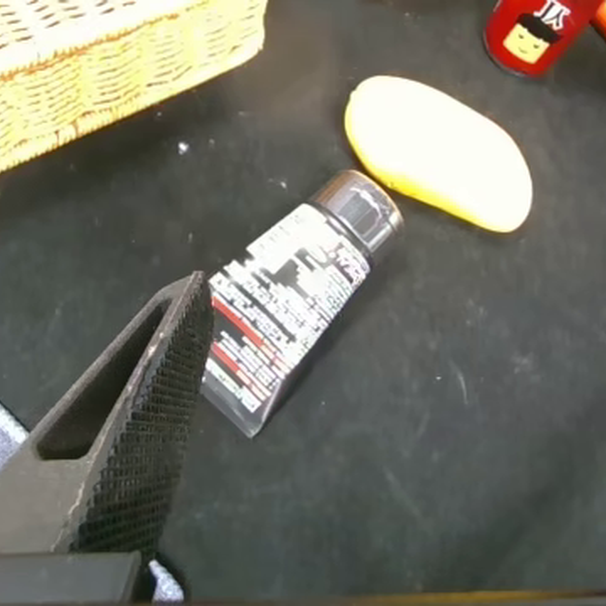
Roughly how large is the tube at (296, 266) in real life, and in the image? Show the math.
Physical span ≈ 13.2 cm
Edge pixels: (206, 398), (361, 174)
Span in the image = √((361 − 206)² + (398 − 174)²) = 272 px
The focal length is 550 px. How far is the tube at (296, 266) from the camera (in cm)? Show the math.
Distance = focal length × physical span / span in the image = 550 × 13.2 / 272 = 26.7 cm
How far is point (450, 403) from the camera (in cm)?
29.5
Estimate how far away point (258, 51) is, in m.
0.32
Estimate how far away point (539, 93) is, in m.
0.39
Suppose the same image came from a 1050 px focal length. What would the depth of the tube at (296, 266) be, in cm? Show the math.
Distance = focal length × physical span / span in the image = 1050 × 13.2 / 272 = 51.0 cm
